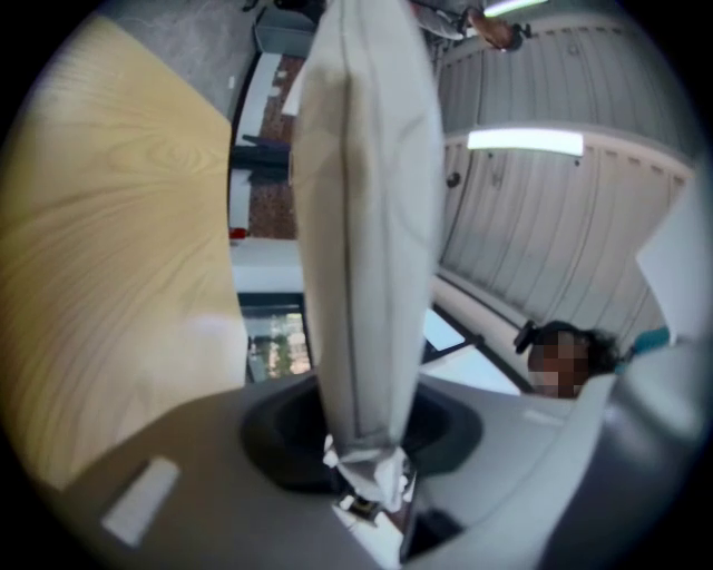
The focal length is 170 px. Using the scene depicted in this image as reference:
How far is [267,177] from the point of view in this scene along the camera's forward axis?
1.742 m

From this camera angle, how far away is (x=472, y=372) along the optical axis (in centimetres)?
113.9

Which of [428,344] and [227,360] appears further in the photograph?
[428,344]

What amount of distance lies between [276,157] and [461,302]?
262.7 centimetres

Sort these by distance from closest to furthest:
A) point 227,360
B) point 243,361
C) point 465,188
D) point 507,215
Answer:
point 227,360 < point 243,361 < point 507,215 < point 465,188

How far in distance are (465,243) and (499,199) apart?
0.671 metres

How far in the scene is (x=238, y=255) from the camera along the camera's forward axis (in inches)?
53.74

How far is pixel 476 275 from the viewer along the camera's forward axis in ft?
5.802

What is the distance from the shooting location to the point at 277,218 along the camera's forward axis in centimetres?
205.4

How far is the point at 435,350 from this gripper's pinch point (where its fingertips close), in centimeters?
126.4

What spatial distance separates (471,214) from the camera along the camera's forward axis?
1.765 m

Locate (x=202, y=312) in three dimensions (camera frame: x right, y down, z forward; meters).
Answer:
(-0.245, 0.043, 0.206)

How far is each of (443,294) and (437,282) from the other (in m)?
0.184

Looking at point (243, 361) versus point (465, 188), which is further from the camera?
point (465, 188)

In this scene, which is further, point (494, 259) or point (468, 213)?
point (468, 213)

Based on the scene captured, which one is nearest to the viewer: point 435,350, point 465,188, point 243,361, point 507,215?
point 243,361

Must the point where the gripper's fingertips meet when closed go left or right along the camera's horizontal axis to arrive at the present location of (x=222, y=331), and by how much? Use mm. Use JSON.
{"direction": "left", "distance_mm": 290}

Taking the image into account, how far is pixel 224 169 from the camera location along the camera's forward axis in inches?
9.58

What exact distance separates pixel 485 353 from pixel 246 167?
3217mm

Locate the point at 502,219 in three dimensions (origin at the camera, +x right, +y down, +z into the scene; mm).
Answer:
(1576, -713, 1412)

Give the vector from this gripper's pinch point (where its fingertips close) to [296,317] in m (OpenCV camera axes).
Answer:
(-0.585, 0.256, 1.406)

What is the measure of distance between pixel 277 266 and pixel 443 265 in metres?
2.055

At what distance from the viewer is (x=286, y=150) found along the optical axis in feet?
4.871

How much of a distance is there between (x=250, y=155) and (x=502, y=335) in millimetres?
3190

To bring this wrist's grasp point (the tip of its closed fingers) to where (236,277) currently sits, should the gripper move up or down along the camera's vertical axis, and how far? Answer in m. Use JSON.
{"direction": "up", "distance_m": 0.115}

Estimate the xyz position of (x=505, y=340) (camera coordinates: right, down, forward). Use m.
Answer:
(1.383, 0.516, 1.229)

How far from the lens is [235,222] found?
6.012 ft
